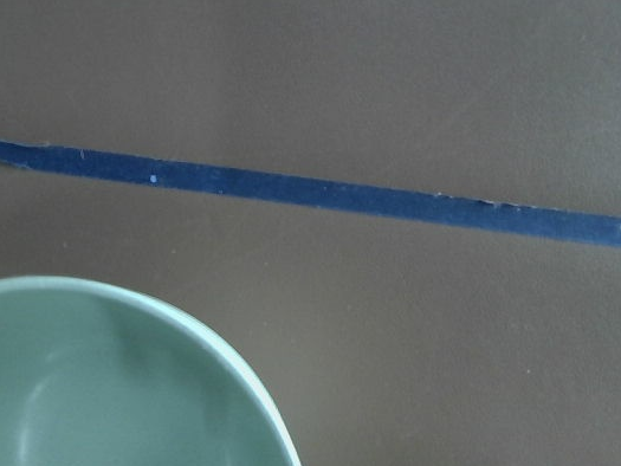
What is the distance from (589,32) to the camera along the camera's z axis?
0.611 ft

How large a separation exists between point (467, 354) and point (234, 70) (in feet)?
0.417

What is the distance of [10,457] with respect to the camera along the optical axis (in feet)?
0.608

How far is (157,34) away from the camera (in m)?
0.191

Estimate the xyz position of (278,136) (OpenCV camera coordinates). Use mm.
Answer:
(-11, -34, 190)

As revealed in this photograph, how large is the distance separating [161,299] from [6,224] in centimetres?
6.2

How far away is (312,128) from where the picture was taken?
0.622ft

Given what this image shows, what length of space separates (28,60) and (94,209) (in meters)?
0.059

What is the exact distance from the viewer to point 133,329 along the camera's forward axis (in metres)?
0.183

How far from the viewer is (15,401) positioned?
18.3cm

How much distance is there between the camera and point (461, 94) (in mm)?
188

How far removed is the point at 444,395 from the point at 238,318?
2.96 inches

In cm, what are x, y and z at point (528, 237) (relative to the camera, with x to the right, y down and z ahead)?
(7.4, 0.1, 18.8)

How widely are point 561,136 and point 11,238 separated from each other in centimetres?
19.6

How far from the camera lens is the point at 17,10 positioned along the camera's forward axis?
0.192 m

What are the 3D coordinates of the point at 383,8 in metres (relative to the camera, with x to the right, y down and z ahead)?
(0.026, -0.078, 0.188)

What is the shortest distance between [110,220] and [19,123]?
48 mm

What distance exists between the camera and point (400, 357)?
190 mm
